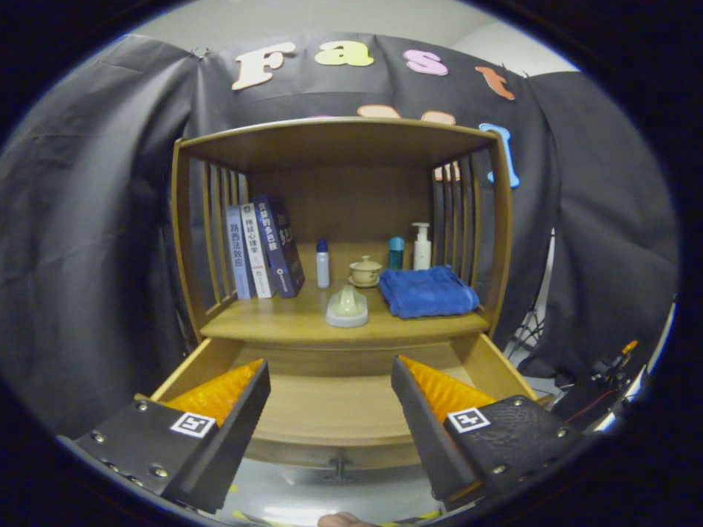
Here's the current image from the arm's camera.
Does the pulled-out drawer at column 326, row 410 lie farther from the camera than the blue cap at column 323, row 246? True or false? False
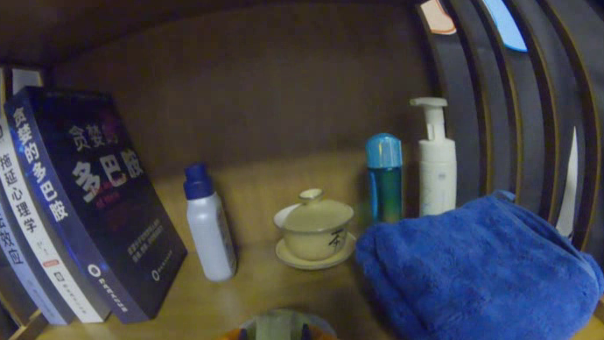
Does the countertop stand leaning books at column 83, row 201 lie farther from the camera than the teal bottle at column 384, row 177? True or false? False
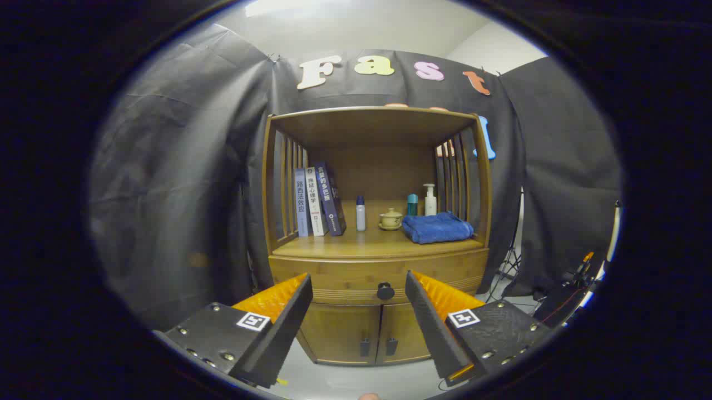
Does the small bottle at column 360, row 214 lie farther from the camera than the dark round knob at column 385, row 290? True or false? True
